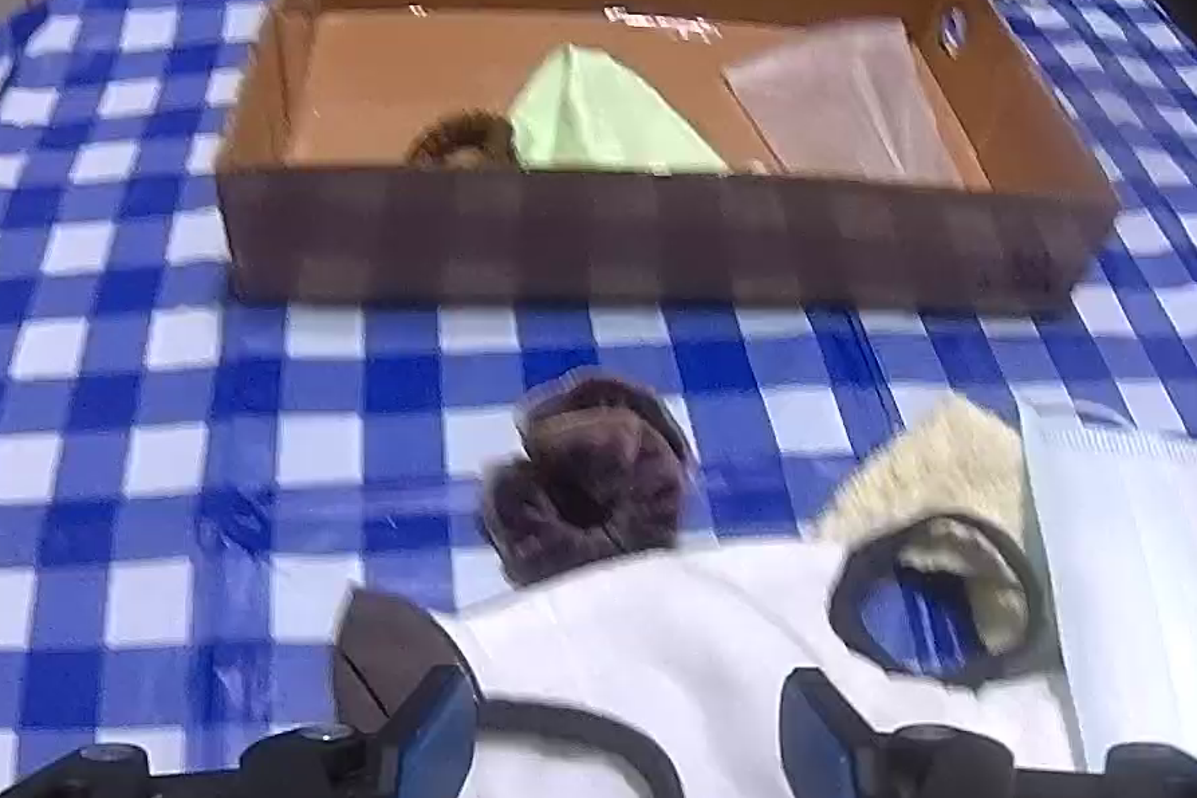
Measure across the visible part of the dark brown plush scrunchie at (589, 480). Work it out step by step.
Real size ≈ 6.6 cm
Edge pixels: (483, 497), (687, 441)
Size in pixels = √((687 - 483)² + (497 - 441)²) = 212 px
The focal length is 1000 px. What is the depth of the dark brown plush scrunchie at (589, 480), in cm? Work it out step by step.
Depth = focal length · real size / size in pixels = 1000 · 6.6 / 212 = 31.1 cm
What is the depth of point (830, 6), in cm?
49.7
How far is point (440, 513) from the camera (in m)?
0.31
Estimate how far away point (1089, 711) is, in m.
0.24
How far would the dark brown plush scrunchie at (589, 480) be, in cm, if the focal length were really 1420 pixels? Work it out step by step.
Depth = focal length · real size / size in pixels = 1420 · 6.6 / 212 = 44.2 cm
